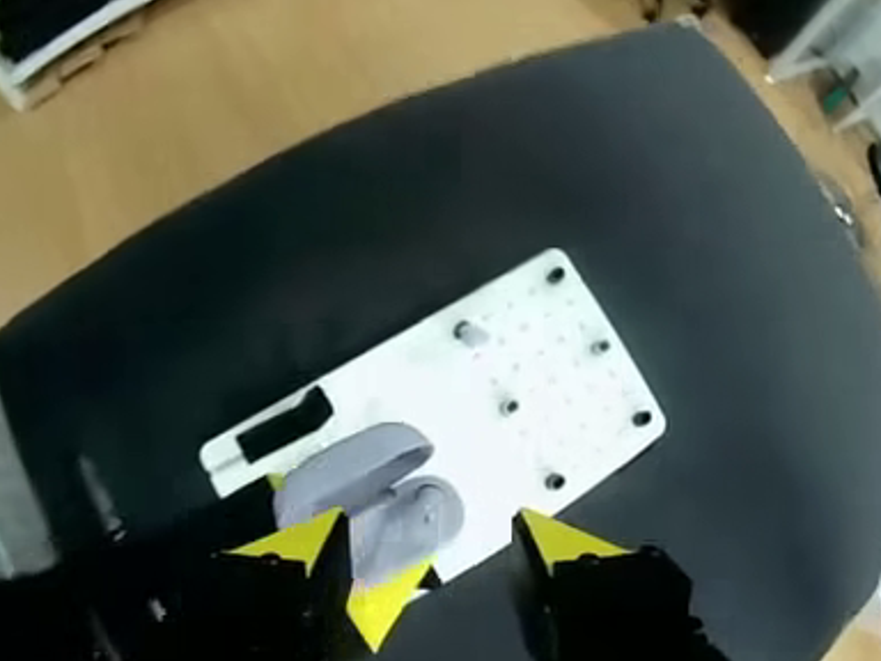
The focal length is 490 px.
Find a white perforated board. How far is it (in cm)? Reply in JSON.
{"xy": [538, 345], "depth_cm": 33.6}
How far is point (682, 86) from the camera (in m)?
0.426
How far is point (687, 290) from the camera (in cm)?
36.8
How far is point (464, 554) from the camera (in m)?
0.301
